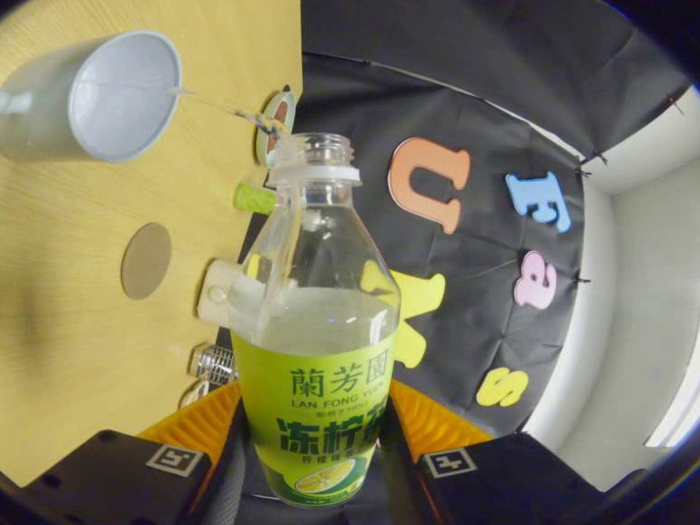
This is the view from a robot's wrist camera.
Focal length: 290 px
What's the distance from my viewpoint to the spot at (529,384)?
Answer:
96 cm.
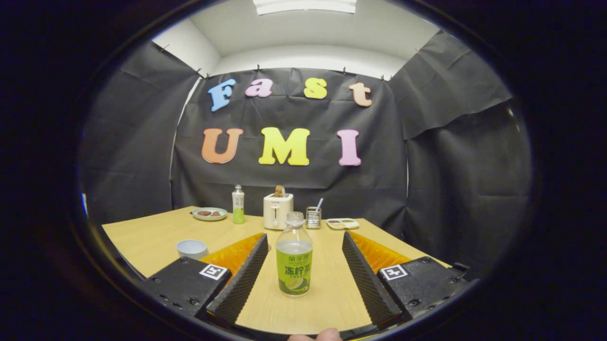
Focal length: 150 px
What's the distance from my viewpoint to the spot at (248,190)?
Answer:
91 cm.
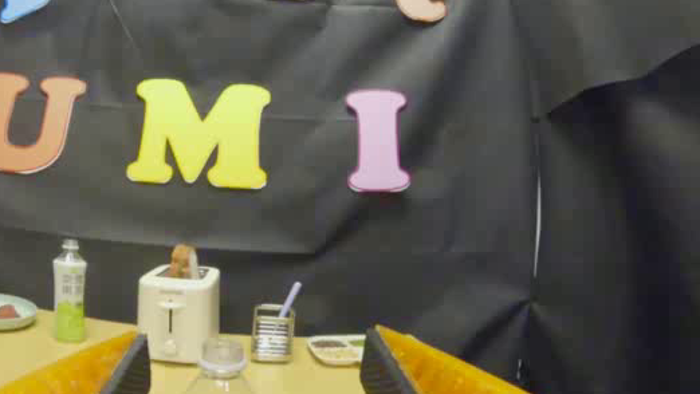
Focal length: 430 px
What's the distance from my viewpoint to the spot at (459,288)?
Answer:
100 cm.
